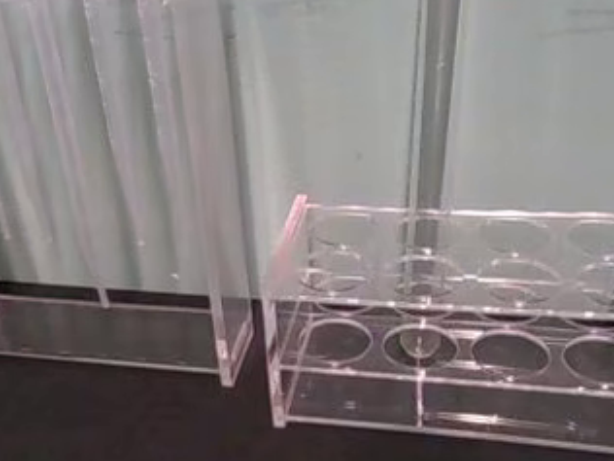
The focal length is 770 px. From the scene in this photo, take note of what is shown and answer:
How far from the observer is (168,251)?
40.9 cm

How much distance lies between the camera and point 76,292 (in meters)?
0.426

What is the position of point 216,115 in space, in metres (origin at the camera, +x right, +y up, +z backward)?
(-0.042, 0.053, -0.358)

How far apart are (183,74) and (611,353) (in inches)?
8.69

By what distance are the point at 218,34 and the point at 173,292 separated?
5.79 inches

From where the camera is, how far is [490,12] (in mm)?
323

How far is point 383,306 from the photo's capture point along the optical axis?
1.228ft

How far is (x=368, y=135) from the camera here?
0.358m

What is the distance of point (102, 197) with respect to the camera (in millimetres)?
401

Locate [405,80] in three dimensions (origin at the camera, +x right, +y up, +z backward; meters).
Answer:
(0.042, 0.064, -0.343)

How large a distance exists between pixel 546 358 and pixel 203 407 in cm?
15.3

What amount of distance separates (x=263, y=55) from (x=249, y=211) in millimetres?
80

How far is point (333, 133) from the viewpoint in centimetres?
36.1

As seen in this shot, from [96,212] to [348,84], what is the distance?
154 mm

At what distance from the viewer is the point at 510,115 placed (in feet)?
1.121

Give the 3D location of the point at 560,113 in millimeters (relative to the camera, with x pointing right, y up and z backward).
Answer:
(106, 48, -337)

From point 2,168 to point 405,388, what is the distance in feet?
0.792

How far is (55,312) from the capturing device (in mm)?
399
